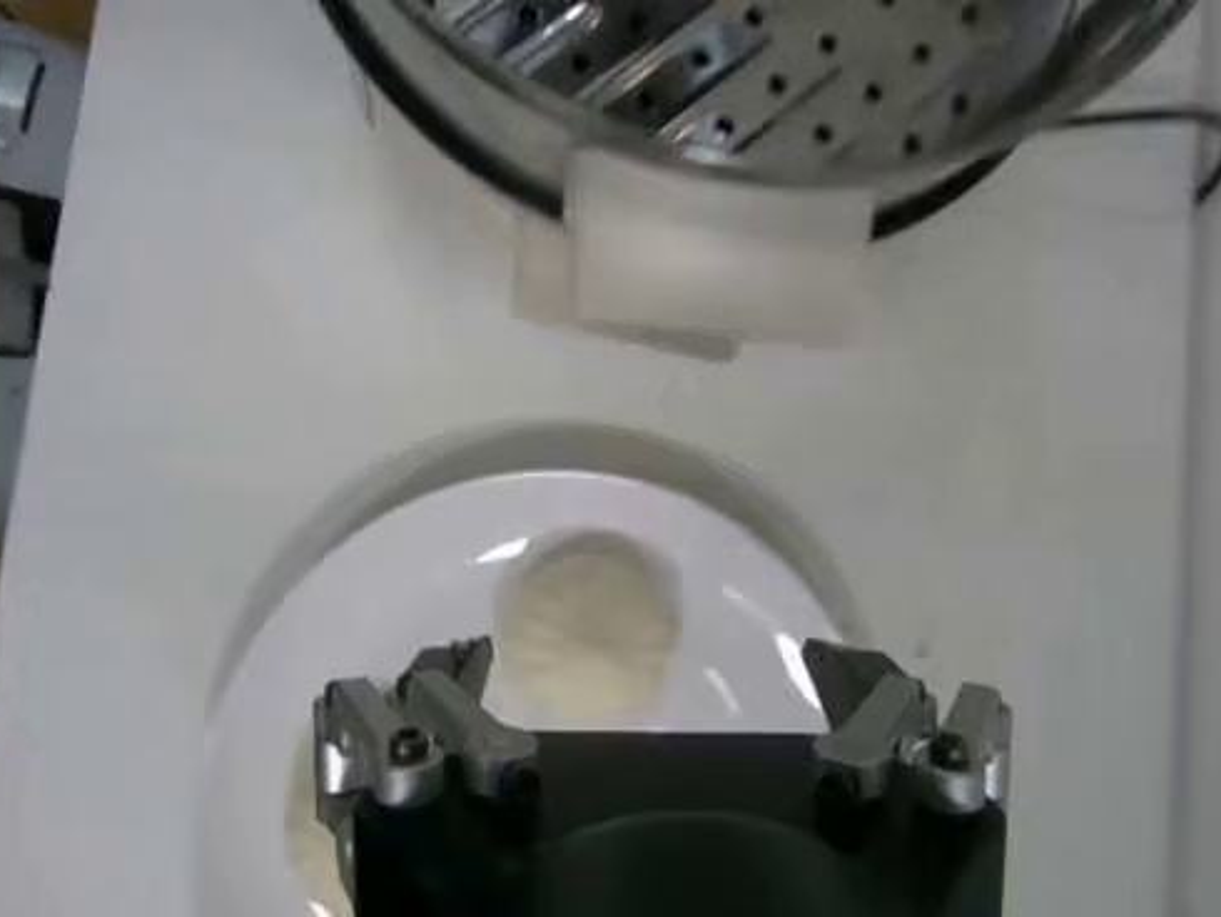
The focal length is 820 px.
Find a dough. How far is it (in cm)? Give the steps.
Pixel: (589, 616)
Opposite edges: (558, 715), (618, 536)
Span in pixels = √((618 − 558)² + (715 − 536)²) = 189 px
True span ≈ 9.0 cm
Distance from the camera = focal length × true span / span in pixels = 820 × 9.0 / 189 = 39.0 cm
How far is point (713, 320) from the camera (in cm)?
22.8
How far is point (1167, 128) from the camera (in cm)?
46.5
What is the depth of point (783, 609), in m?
0.400
